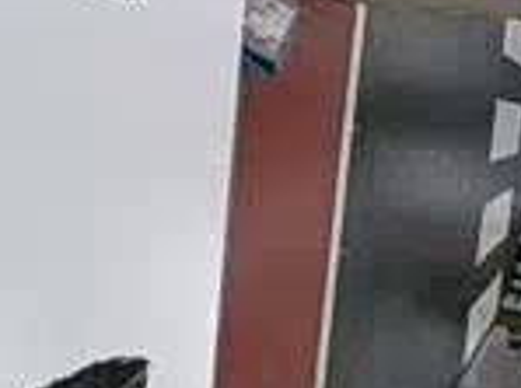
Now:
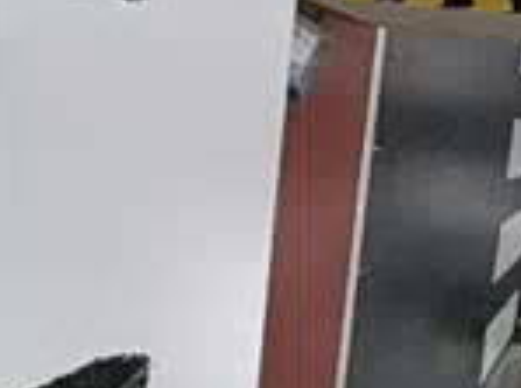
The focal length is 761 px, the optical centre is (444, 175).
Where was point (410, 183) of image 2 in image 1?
[391, 163]
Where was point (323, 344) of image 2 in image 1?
[304, 323]
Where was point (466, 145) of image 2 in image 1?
[448, 123]
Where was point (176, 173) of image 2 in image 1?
[119, 99]
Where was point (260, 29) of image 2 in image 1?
out of view
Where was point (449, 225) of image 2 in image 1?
[431, 206]
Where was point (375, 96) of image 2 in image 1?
[355, 74]
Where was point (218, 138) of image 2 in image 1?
[166, 67]
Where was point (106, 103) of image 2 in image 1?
[38, 15]
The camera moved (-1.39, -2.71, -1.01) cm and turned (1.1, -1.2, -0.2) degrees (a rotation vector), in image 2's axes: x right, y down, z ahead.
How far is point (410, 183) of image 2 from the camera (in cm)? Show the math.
In image 1: (391, 163)
Lens distortion: small
With the camera's turn undone = (391, 163) rotated by (-1.1, 1.2, 0.2) degrees = (407, 177)
Parallax in y = 177 − 183 = -6 px, too small to triangulate
Depth by eye ≈ 385.0 cm
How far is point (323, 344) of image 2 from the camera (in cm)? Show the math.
In image 1: (304, 323)
Lens distortion: small
With the camera's turn undone = (304, 323) rotated by (-1.1, 1.2, 0.2) degrees = (319, 337)
Parallax in y = 337 − 344 = -7 px, too small to triangulate
Depth by eye ≈ 303.9 cm
